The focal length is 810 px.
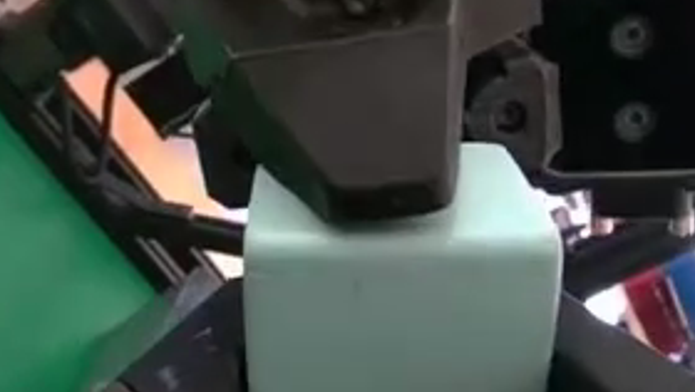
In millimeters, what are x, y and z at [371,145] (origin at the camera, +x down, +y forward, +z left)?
(-5, 83, -2)

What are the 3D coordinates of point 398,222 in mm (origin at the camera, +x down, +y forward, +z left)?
(3, 82, -5)

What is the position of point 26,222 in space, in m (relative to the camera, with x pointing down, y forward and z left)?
(0.017, 0.522, 0.214)

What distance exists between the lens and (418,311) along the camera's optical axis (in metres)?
0.080

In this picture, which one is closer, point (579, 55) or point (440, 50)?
point (440, 50)

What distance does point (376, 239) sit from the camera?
3.10 inches

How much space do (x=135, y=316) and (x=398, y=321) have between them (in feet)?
1.705

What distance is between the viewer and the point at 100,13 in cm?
52.0

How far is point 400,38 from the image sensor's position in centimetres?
9.7

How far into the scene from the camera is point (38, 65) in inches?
21.52

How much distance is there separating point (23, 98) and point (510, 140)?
18.18 inches

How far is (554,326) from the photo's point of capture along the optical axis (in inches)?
3.40

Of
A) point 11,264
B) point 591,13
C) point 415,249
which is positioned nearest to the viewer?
point 415,249

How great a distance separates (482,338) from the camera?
0.081 m

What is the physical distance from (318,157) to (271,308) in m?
0.016

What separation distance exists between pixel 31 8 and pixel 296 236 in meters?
0.538

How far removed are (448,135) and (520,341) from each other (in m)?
0.022

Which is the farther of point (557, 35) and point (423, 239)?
point (557, 35)

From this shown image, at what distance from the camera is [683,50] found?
173mm

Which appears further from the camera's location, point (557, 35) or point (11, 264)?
point (11, 264)

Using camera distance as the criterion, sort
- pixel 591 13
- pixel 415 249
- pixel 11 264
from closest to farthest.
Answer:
pixel 415 249, pixel 591 13, pixel 11 264

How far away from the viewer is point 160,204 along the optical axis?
601 millimetres

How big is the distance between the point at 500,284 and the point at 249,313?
0.025 metres
